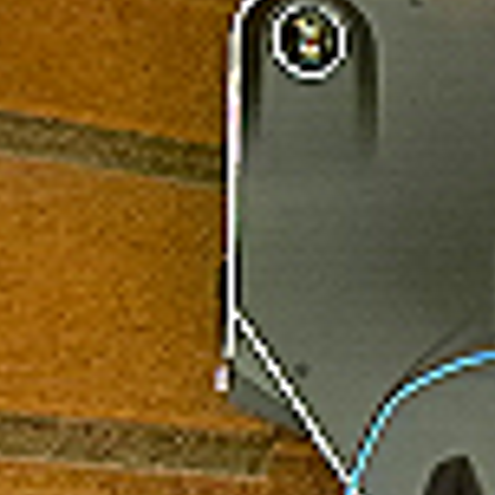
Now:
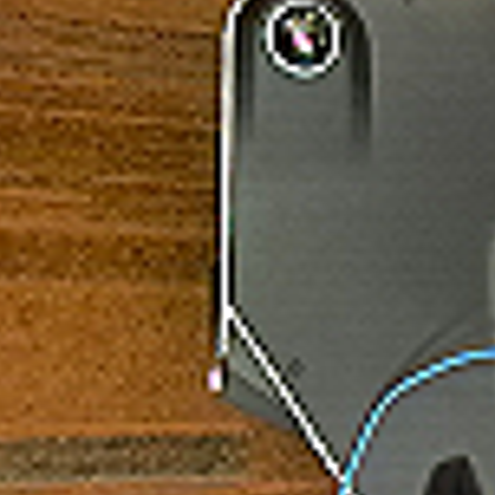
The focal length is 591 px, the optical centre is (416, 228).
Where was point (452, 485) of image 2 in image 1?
on the gripper
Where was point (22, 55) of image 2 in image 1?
out of view
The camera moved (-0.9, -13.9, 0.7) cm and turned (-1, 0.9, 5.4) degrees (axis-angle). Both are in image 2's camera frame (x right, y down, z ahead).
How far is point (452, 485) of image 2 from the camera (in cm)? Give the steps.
Match in image 1: it moves with the camera, so can't triangulate
Estimated depth ≈ 10.3 cm
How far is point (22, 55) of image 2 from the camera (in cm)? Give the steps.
Match in image 1: out of view, so can't triangulate
Estimated depth ≈ 56.1 cm
